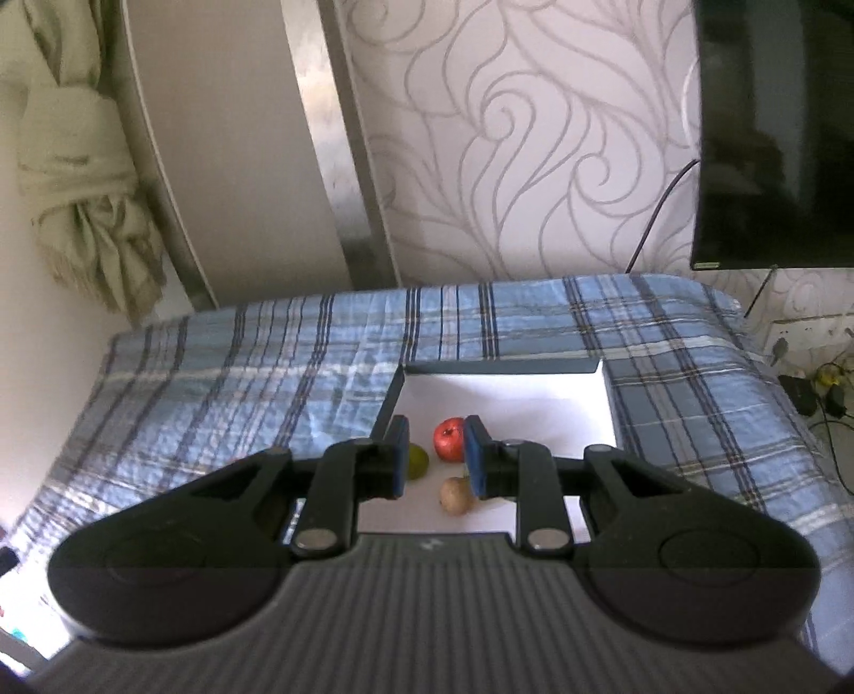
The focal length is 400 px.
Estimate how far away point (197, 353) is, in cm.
47.5
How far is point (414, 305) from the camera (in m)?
0.47
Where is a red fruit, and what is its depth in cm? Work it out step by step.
Position in the image: (449, 432)
Opposite edges: (448, 419), (448, 462)
Size in pixels = 462 - 419 = 43 px
Physical size ≈ 3.2 cm
Depth = focal length * physical size / size in pixels = 400 * 3.2 / 43 = 29.8 cm
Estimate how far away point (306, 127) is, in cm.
46.3
